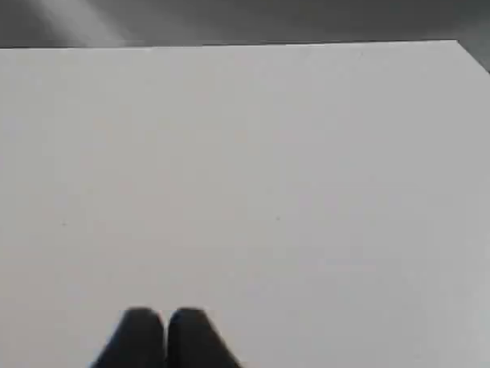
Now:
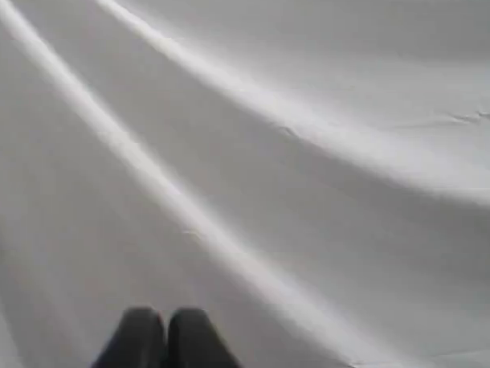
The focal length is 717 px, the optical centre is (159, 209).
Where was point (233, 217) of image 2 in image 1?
out of view
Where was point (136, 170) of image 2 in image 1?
out of view
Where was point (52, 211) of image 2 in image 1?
out of view
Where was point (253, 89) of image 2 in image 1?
out of view
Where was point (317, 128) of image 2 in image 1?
out of view
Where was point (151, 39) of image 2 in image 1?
out of view
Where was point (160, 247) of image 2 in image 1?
out of view
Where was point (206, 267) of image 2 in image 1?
out of view
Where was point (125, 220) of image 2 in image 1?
out of view
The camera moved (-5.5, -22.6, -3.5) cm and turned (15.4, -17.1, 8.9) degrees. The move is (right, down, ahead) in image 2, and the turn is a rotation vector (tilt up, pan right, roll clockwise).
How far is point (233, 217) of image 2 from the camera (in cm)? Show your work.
Match in image 1: out of view, so can't triangulate
Depth ≈ 122.6 cm
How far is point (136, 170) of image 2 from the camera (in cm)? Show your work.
Match in image 1: out of view, so can't triangulate
Depth ≈ 122.2 cm
